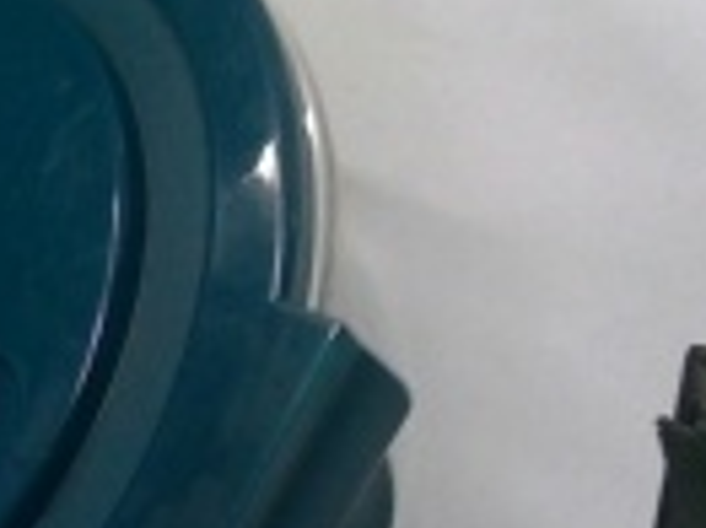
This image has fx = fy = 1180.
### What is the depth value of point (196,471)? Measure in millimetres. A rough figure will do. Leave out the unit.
115

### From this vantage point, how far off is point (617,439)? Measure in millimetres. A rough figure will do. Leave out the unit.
174

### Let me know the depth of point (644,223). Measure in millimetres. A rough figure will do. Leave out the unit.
187

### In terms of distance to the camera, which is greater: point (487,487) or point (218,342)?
point (487,487)

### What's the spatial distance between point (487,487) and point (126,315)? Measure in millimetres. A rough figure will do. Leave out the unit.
71

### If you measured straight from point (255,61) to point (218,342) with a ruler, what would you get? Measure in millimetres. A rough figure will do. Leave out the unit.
34

